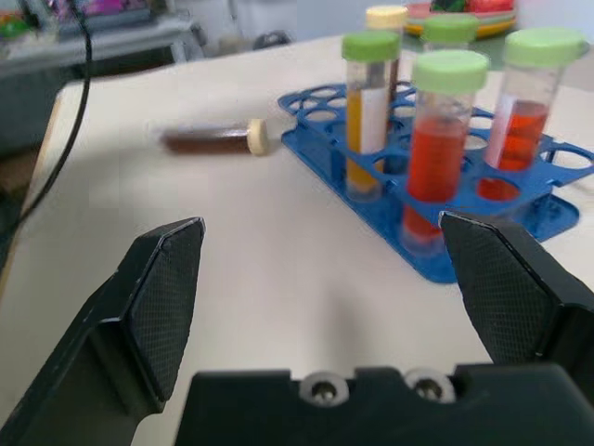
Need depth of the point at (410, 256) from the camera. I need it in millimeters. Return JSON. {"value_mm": 223}
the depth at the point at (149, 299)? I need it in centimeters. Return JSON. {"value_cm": 6.8}
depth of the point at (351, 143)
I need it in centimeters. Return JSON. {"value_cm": 25.7}
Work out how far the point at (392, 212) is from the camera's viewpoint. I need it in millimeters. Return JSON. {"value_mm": 254}
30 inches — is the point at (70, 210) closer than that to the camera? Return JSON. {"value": true}
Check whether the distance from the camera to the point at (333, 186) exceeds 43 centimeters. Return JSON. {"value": false}
